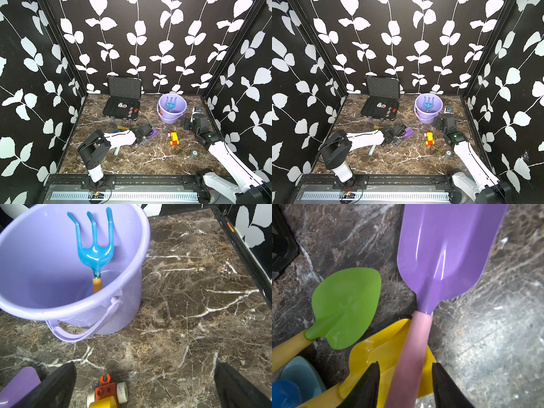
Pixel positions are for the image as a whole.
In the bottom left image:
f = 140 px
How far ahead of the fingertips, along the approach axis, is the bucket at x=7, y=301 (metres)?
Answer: 0.062
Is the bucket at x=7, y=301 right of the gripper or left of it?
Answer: left
